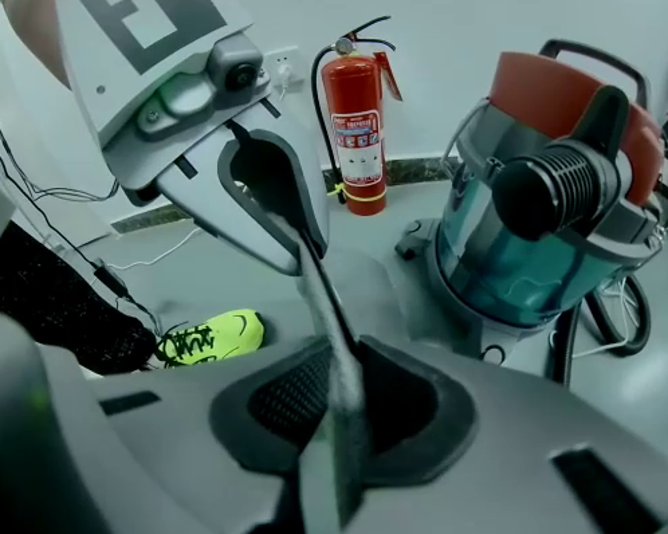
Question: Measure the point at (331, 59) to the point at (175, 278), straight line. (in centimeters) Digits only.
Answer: 77.1

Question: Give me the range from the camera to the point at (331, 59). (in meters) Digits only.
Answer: 0.300

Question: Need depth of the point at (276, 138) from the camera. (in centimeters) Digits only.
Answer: 10.8

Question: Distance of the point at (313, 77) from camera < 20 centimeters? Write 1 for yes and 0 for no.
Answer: 0

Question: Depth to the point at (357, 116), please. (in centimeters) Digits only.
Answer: 35.2

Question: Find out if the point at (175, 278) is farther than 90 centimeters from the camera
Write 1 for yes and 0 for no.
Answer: 0

